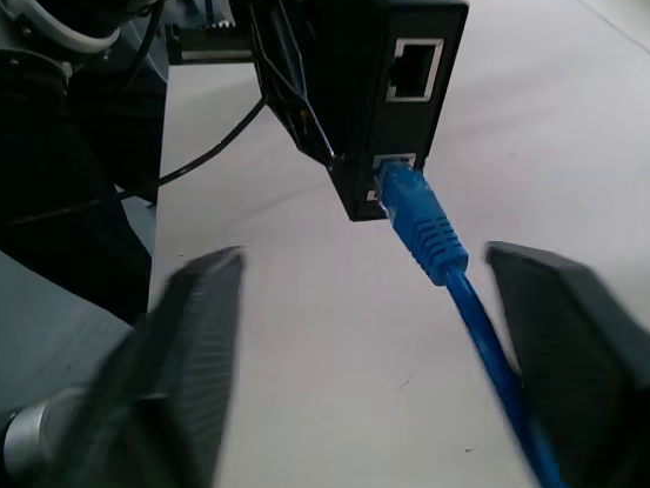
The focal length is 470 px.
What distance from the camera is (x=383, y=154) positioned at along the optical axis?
0.119 meters

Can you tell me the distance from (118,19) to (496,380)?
23.1 centimetres

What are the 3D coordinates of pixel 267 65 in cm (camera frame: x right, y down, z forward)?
(-1.7, -5.3, 13.6)

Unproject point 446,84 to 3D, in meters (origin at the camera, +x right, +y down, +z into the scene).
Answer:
(0.029, -0.038, 0.108)

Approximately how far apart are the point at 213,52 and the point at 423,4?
0.279 feet

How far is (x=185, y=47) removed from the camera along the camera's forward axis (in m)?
0.154

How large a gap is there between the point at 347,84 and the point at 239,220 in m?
0.190

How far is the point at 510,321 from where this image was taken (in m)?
0.094

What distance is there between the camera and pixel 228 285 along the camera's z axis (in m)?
0.085

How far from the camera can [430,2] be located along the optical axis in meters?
0.096

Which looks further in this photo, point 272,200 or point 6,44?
point 272,200

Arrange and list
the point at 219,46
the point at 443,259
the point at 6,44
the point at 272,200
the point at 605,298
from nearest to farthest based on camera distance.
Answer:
the point at 605,298 < the point at 443,259 < the point at 219,46 < the point at 6,44 < the point at 272,200

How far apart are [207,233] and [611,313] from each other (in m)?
0.257

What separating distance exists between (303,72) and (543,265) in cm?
8.2

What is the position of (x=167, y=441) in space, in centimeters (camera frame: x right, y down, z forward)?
(-2.1, 2.6, 6.1)

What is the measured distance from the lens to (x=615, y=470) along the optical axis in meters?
0.066

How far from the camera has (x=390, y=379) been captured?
0.680ft

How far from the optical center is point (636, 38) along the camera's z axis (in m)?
0.364

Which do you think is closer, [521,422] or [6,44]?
[521,422]

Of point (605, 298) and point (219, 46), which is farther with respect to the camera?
point (219, 46)

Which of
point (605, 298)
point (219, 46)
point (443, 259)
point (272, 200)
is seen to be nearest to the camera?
point (605, 298)

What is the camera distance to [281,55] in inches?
5.14
